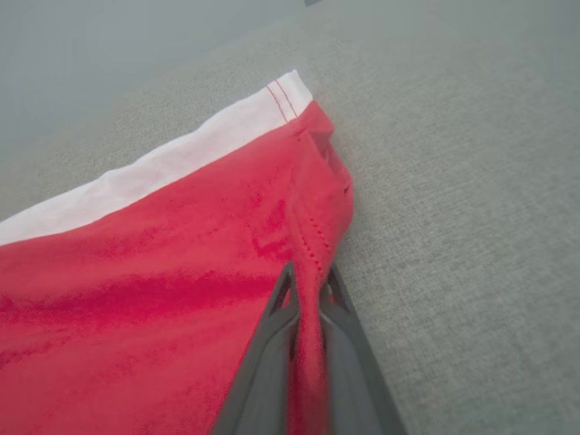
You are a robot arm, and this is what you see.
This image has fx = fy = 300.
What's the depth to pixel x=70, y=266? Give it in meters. It's about 0.13 meters away.
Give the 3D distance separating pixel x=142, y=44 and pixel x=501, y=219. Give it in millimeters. That's roughly 610 millimeters.
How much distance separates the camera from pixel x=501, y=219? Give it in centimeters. It's roughly 9 centimeters from the lens.
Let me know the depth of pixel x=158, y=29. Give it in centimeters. Approximately 52 centimeters.
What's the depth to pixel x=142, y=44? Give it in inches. Somewhere near 21 inches.
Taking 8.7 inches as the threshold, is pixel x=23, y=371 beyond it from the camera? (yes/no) no
